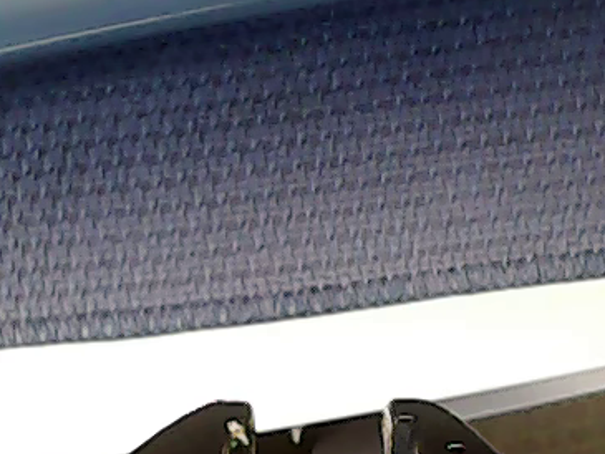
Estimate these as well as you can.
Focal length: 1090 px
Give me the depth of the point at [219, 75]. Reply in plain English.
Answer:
It's about 327 mm away.
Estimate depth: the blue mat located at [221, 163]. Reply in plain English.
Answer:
Estimated at 330 mm.
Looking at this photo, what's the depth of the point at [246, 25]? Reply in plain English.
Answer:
It's about 326 mm away.
